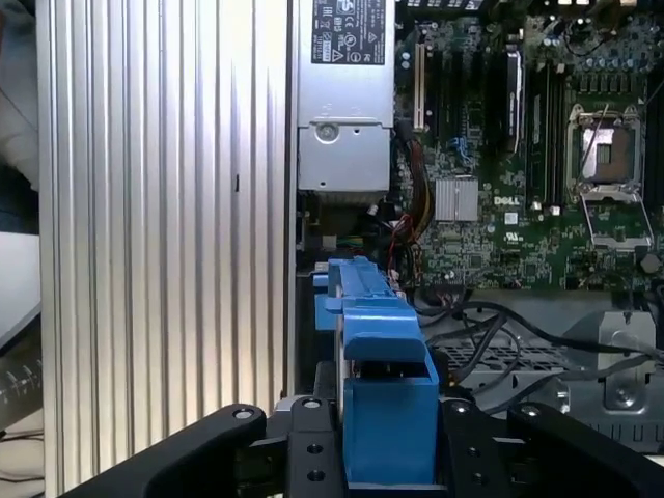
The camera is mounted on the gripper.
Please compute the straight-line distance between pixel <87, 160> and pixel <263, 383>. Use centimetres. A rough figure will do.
31cm

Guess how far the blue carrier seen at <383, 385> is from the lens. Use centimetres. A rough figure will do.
10cm

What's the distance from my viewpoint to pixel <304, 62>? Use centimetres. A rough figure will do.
28cm

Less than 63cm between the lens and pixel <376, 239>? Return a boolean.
true

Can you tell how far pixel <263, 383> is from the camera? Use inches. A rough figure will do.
18in

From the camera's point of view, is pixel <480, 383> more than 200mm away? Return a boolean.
true

